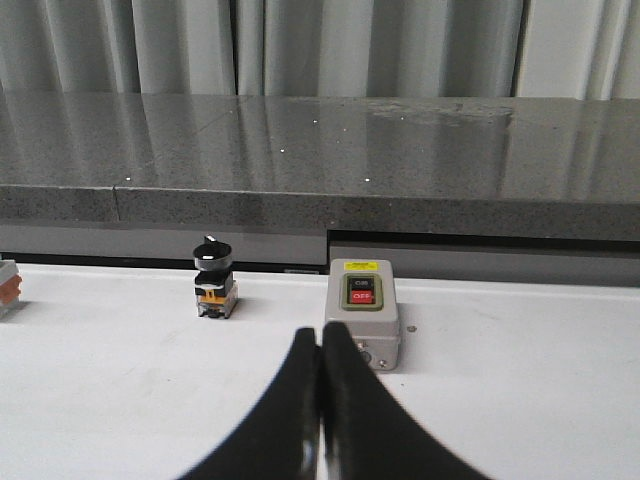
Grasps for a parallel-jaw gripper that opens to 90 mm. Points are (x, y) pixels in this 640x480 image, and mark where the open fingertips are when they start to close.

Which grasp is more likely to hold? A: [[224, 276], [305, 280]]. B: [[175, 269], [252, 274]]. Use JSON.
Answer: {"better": "B", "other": "finger_hits_object"}

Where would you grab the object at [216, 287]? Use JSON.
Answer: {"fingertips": [[183, 271], [243, 273]]}

